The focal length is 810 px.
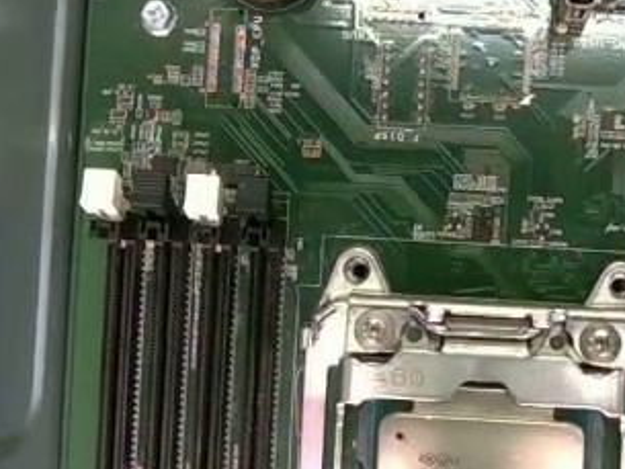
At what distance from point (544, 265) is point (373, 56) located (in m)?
0.058

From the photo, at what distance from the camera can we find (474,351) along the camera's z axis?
0.162 meters

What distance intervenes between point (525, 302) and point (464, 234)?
1.9 centimetres

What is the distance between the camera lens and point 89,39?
187mm

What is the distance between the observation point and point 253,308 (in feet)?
0.571

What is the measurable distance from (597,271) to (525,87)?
0.042 metres

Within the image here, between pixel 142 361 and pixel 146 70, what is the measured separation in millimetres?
63

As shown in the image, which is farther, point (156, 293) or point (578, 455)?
point (156, 293)

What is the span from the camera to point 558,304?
16.4cm

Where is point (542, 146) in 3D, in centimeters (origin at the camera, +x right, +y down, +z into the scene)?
(4.9, -1.9, 16.9)

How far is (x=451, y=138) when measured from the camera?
172 millimetres

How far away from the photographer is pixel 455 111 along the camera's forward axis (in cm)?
17.2

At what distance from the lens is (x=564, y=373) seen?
15.8 cm

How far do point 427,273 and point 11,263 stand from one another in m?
0.083

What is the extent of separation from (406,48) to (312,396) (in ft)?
0.252

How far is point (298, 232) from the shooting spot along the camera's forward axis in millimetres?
176

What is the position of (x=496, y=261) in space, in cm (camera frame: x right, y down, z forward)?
(3.9, 0.6, 16.9)

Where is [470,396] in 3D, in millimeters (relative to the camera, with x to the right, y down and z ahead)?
(32, 33, 162)

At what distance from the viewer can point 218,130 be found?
0.592 ft
